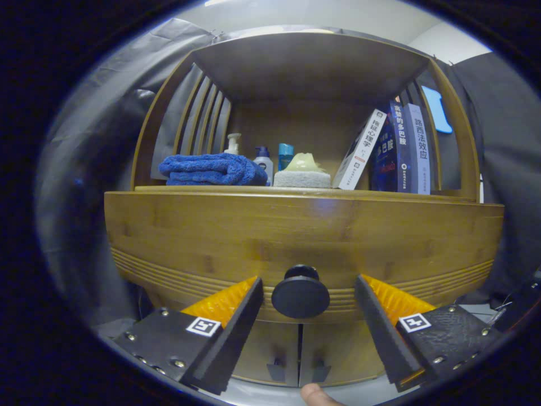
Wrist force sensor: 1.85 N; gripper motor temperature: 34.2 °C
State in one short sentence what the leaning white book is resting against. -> The white book is leaning towards the blue books beside it.
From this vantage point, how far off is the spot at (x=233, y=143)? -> around 49.9cm
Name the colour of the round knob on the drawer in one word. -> Black
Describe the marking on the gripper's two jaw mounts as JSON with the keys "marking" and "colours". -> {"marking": "square printed tag", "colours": ["black", "white"]}
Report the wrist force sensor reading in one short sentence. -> The wrist force sensor reads 1.85 N.
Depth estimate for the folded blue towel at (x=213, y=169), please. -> around 26.6cm
